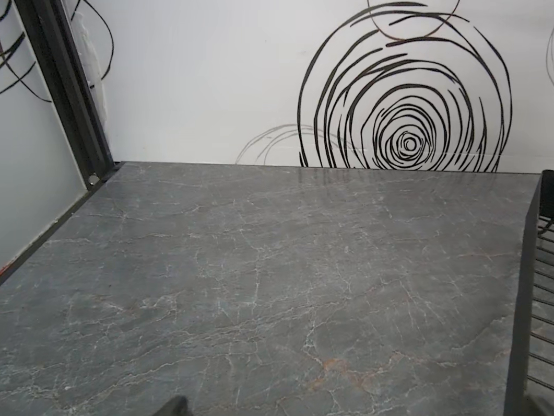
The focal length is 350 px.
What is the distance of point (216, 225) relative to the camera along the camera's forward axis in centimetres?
38.5

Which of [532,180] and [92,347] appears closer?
[92,347]

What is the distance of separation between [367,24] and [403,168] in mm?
193

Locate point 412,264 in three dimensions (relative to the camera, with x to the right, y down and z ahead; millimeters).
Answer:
(126, 50, 309)

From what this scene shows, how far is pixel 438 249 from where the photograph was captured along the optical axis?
324 millimetres

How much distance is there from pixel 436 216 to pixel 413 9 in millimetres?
248

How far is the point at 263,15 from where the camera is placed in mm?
451

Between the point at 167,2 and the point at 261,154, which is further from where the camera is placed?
the point at 261,154

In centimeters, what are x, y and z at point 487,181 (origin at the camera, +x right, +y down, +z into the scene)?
(28.4, -3.4, 42.6)

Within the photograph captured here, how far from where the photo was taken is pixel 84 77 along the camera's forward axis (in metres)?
0.497

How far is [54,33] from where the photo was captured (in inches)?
17.92

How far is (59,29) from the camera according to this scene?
46.8 centimetres

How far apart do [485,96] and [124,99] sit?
495 mm

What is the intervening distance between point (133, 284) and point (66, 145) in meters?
0.269

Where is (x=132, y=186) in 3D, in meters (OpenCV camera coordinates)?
(-0.159, -0.023, 0.459)

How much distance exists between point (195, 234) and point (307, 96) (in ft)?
0.775

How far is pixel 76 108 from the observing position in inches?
19.60

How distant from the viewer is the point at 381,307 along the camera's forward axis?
10.75 inches

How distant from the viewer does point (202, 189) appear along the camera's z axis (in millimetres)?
445

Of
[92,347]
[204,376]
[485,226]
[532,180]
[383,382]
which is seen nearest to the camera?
[383,382]

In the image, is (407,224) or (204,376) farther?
(407,224)

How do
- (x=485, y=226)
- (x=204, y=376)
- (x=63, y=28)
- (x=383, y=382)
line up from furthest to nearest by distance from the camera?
(x=63, y=28) > (x=485, y=226) > (x=204, y=376) > (x=383, y=382)

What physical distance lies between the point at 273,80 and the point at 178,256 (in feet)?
0.844
